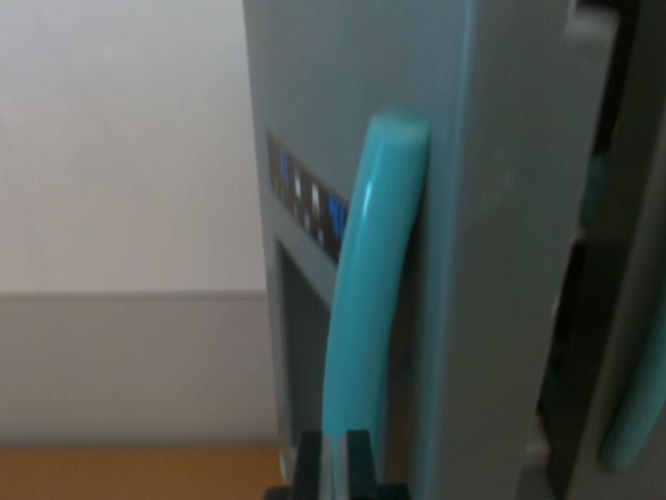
Report the depth value at the spot at (597, 177). No need to be exact.
34 cm

Tell me the distance between the spot at (617, 328) and the spot at (578, 292). No need to be exact.
3 cm

How far is the spot at (617, 328) from where the picture was taken? No need to be exact.
34 cm

Looking at this photo, would you say the spot at (563, 383) is nearer to the camera than the spot at (607, 146)?
no

Check: the spot at (578, 292) nearer than 65 cm to camera?
yes

Okay, the spot at (354, 470) versus the spot at (604, 445): which one's closer to the camera?
the spot at (354, 470)

